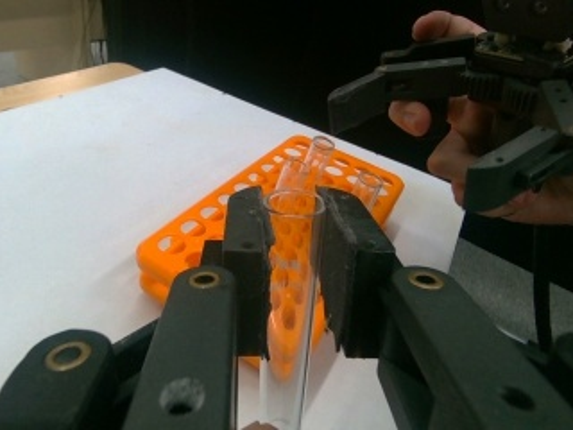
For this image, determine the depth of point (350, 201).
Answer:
102 millimeters
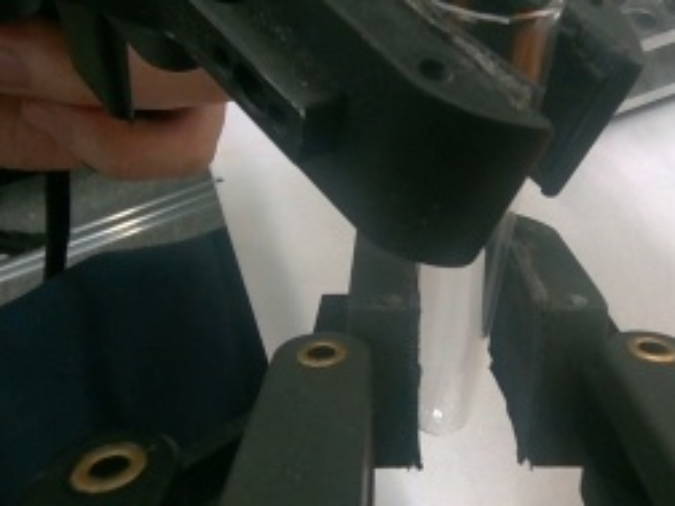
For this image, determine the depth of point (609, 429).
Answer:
69 millimeters
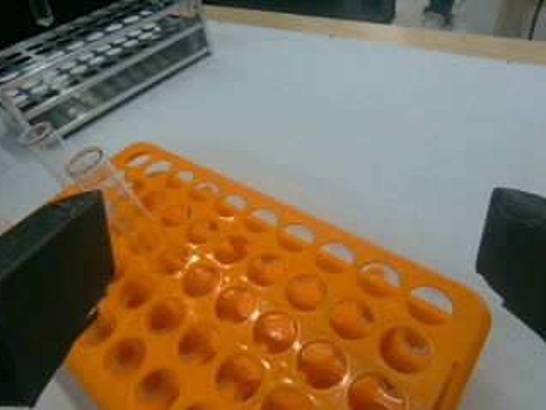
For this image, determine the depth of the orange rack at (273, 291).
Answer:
164 millimeters
